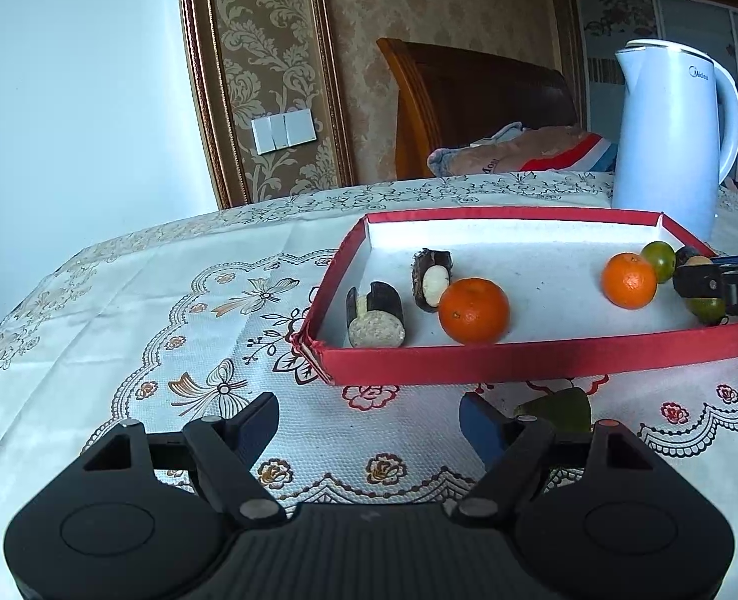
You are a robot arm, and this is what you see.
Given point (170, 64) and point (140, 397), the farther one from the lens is point (170, 64).
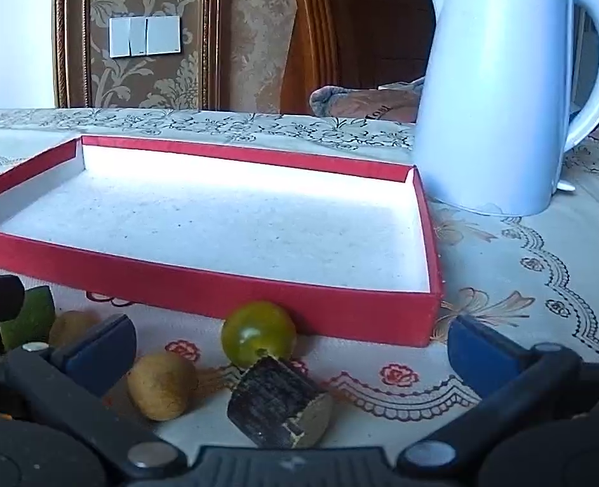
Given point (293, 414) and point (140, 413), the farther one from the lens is point (140, 413).
